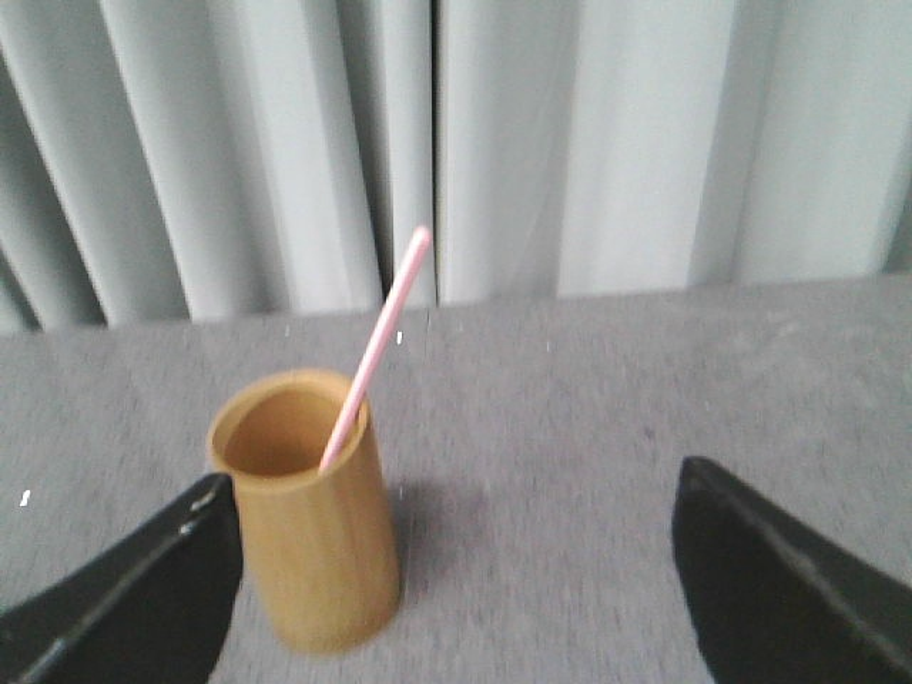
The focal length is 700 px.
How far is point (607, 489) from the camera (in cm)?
45.8
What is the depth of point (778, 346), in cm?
57.2
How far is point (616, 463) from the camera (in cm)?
47.7
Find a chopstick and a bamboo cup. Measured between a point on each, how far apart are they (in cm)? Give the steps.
Chopstick: at (374, 352), depth ≈ 34.0 cm
Bamboo cup: at (302, 515), depth ≈ 31.5 cm
Offset in the image plane ≈ 7.7 cm
Depth offset = 34.0 - 31.5 = 2.5 cm
Distance = sqrt(offset in the image plane^2 + depth offset^2) = sqrt(7.7^2 + 2.5^2) = 8.1 cm
